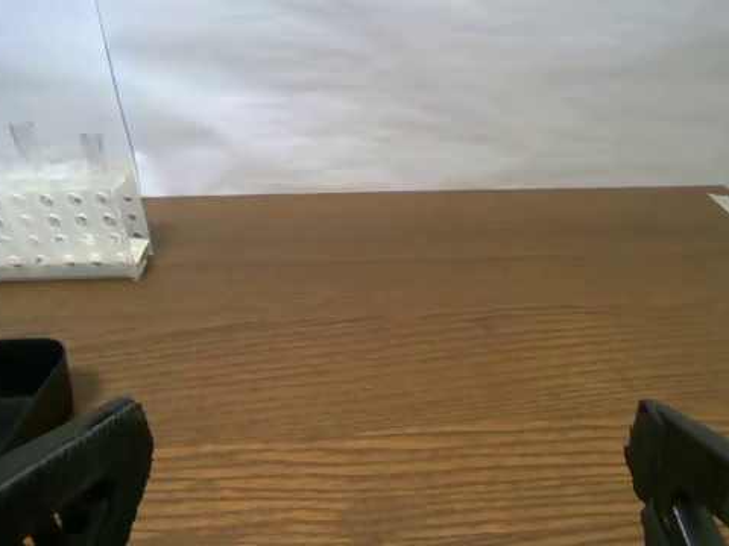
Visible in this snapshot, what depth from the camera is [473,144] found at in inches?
24.10

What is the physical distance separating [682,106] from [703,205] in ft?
0.421

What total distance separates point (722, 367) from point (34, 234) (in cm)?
56.7

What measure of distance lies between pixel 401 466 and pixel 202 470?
11.5cm

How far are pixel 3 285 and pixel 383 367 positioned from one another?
0.348 m

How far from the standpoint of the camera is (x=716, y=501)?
69mm

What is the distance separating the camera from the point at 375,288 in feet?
1.472

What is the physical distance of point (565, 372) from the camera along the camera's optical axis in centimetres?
35.6

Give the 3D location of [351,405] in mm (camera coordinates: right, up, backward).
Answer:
(-8, -89, -331)

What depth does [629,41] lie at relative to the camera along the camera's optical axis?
1.827 ft

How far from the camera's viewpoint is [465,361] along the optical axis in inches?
14.42

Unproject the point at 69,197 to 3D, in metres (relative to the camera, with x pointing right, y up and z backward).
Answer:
(-0.242, 0.062, -0.419)

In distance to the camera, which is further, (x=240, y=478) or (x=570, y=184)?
(x=570, y=184)

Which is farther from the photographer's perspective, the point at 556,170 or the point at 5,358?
the point at 556,170

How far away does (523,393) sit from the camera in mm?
339

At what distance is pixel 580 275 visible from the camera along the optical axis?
47.0 cm

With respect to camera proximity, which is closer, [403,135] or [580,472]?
[580,472]
